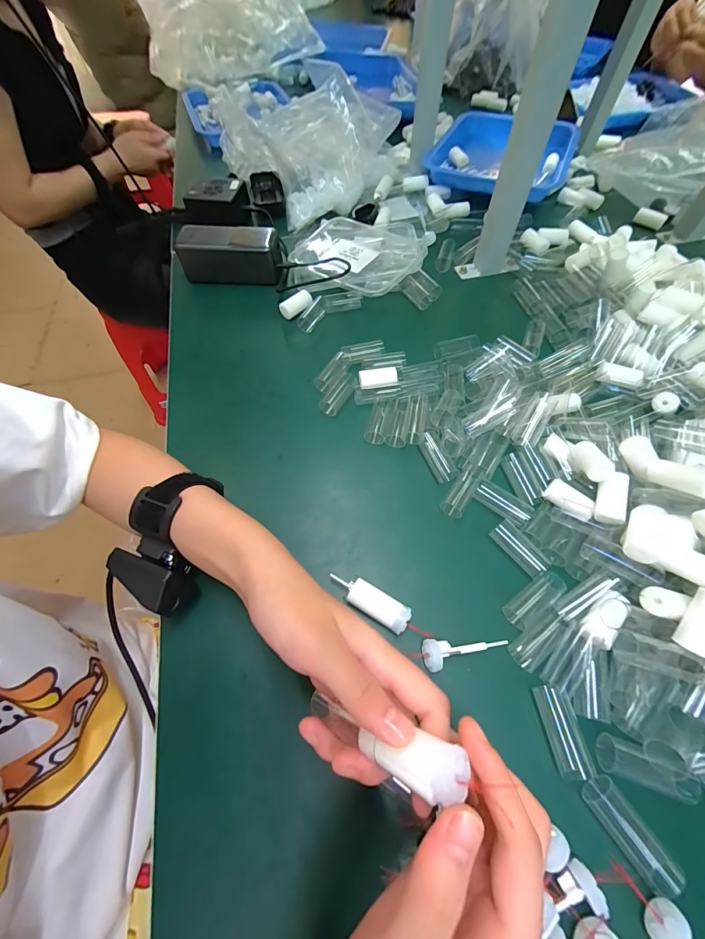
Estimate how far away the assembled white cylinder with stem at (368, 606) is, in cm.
27.2
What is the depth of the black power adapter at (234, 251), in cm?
47.4
